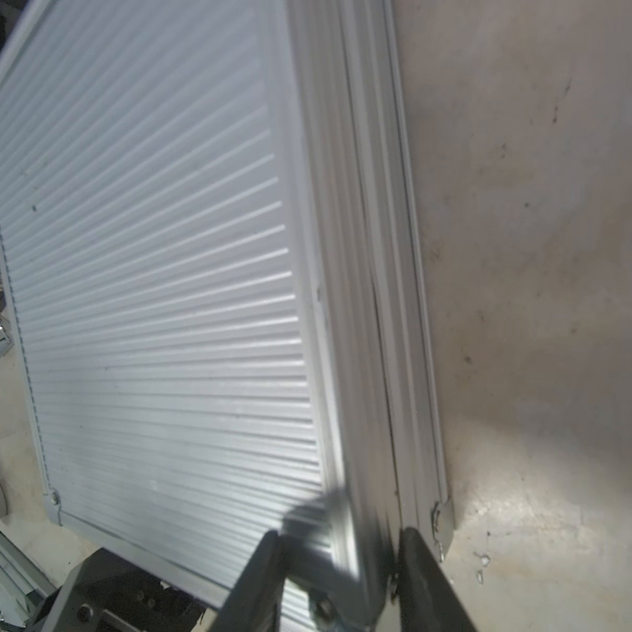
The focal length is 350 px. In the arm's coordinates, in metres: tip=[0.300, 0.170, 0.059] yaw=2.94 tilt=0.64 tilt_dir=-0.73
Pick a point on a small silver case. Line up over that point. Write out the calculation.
Small silver case: pixel (153, 273)
Going straight down, the gripper lands at: (348, 530)
Gap right in the image ≈ -0.059 m
Gap up in the image ≈ 0.063 m
Image right, in the arm's axes = (cos(yaw), sin(yaw)) = (cos(2.94), sin(2.94)) = (-0.980, 0.200)
Image up, in the arm's axes = (-sin(yaw), cos(yaw)) = (-0.200, -0.980)
Move = gap right × image right + gap up × image up = -0.059 × (-0.980, 0.200) + 0.063 × (-0.200, -0.980) = (0.045, -0.074) m
New position = tip + move = (0.300, 0.170) + (0.045, -0.074) = (0.345, 0.096) m
Length of the move = √(0.045² + (-0.074)²) = 0.087 m
Already lined up (within 0.02 m)? 0.087 ≥ 0.02, so no
